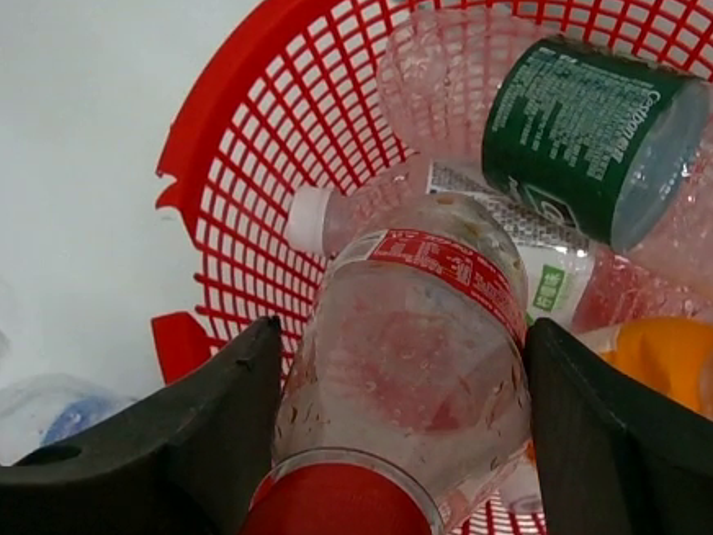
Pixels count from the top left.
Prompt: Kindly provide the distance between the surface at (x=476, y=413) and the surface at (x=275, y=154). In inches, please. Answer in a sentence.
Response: Between the surface at (x=476, y=413) and the surface at (x=275, y=154), the distance is 6.9 in.

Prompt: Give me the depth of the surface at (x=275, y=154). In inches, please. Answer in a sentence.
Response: The distance from the camera to the surface at (x=275, y=154) is 10.6 in.

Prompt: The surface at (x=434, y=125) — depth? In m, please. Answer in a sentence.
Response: In camera coordinates, the surface at (x=434, y=125) has a depth of 0.255 m.

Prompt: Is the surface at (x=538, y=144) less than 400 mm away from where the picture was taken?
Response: yes

